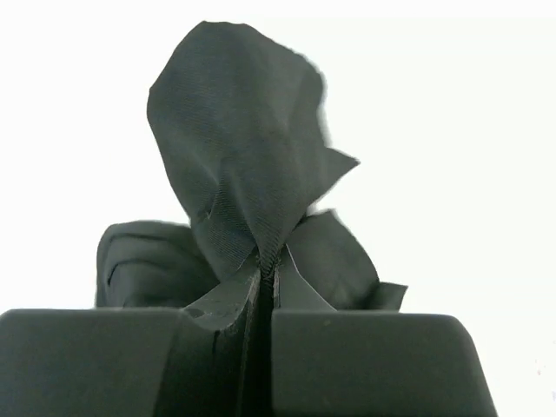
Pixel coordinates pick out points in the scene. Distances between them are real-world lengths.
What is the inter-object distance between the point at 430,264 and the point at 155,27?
397 millimetres

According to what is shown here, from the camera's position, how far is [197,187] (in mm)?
160

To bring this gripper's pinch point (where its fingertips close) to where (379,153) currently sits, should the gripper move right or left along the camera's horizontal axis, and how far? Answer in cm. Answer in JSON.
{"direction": "right", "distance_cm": 11.1}

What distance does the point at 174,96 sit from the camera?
162 millimetres

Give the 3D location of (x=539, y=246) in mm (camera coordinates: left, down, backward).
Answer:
(-323, 51, -429)

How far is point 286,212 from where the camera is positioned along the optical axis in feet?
0.461

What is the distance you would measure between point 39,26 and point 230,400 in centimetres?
39.6

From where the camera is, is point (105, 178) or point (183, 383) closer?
point (183, 383)

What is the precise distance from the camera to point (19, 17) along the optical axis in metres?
0.315

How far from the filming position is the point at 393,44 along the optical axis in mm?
381

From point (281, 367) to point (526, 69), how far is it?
0.514 m

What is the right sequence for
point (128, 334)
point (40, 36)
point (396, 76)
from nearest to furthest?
point (128, 334), point (40, 36), point (396, 76)

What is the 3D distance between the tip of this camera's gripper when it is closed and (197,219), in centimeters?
4.1

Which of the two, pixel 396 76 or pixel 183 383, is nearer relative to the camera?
pixel 183 383

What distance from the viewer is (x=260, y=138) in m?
0.148

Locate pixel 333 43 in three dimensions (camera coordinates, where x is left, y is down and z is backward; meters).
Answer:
(-0.052, -0.177, -0.369)

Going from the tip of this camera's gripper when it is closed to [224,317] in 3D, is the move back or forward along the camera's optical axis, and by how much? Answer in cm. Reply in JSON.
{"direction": "back", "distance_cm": 7.8}

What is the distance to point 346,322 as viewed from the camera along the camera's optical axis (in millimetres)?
33

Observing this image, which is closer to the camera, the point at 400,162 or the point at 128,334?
the point at 128,334

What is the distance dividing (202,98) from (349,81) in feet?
0.852

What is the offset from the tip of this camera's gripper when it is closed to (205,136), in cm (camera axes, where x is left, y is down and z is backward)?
(3.1, -5.0, -0.5)

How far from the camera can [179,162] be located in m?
0.164

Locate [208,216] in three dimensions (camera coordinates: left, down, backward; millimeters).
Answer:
(36, 5, -158)

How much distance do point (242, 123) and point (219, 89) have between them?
0.021 metres

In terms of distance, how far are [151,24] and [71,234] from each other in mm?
222

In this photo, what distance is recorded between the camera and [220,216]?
152 millimetres

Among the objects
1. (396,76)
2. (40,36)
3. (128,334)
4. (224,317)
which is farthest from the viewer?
(396,76)
